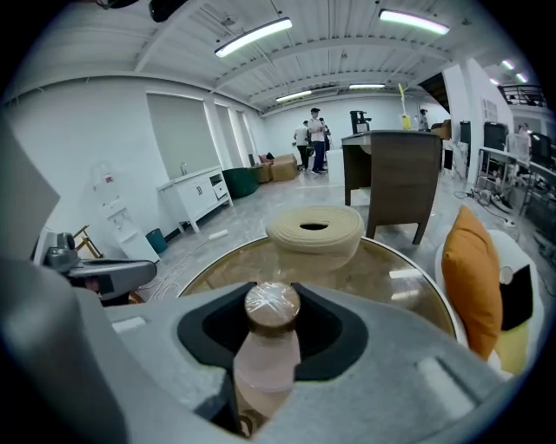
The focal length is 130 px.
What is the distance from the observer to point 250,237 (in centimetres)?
131.4

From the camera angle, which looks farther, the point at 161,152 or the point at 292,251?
the point at 161,152

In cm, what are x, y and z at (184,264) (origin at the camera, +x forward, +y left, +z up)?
(111.4, 89.0, -44.9)

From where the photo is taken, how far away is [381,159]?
528 millimetres

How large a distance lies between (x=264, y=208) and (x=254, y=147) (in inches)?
133.82

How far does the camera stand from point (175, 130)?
1791 mm

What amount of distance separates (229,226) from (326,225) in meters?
1.54

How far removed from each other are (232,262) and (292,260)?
0.683ft

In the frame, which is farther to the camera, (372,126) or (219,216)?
(372,126)

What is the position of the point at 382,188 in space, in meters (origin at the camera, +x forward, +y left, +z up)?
(0.598, -0.594, 0.171)

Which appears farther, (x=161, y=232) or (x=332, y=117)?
(x=332, y=117)

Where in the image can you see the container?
[271, 344]

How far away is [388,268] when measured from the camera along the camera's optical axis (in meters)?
0.24

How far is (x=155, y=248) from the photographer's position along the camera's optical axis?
1.37 m

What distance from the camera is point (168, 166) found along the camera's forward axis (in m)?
1.74

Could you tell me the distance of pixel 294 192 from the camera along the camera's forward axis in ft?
7.50

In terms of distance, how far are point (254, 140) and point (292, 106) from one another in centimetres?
196.8

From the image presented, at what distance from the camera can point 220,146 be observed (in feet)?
9.35
